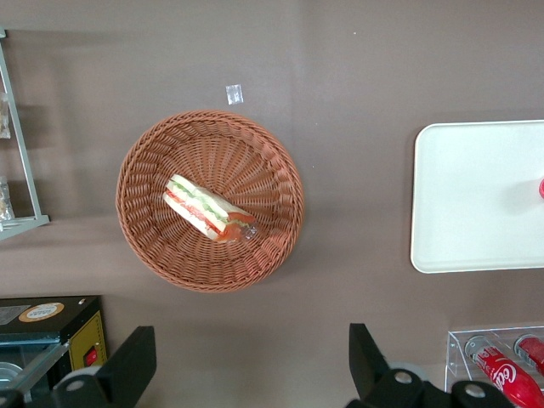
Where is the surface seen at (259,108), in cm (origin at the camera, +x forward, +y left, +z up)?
(54.5, 2.5, 16.7)

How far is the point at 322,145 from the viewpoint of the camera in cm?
55.8

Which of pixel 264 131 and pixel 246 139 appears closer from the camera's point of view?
pixel 264 131

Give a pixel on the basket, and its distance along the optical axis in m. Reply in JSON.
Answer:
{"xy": [153, 247], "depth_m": 0.551}

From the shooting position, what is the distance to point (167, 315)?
0.615 m

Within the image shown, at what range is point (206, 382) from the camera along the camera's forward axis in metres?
0.644

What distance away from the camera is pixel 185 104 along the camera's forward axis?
54.3cm

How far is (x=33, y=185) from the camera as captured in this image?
1.804 ft

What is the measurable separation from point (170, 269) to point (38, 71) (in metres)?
0.384

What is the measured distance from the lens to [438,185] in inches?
22.47

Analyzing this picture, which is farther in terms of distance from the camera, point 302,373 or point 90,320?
point 302,373

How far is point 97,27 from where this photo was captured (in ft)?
1.704

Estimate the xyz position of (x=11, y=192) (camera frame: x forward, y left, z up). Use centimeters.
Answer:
(56.5, 45.4, 2.8)

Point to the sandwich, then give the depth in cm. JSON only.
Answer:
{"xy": [207, 208], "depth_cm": 47.0}

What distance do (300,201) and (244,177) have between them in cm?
10.5

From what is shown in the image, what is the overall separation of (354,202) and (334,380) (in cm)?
35.6

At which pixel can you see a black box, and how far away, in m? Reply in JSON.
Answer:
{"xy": [52, 332], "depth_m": 0.481}

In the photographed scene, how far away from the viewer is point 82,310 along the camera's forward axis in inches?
21.40

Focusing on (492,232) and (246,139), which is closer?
(246,139)

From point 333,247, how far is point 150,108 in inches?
15.53
